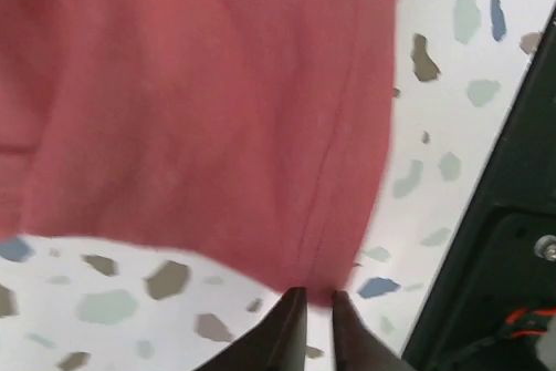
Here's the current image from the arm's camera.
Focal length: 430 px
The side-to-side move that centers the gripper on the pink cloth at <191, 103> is 1.7 inches to the left.
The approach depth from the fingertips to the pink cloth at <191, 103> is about 2.0 inches.
